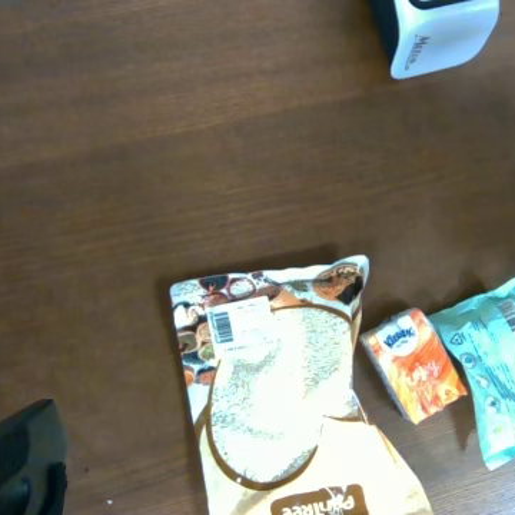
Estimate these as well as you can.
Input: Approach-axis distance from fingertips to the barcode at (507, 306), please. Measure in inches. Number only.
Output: 9.4
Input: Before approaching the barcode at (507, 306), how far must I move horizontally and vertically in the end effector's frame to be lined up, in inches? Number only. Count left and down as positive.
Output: -6.5, 4.8
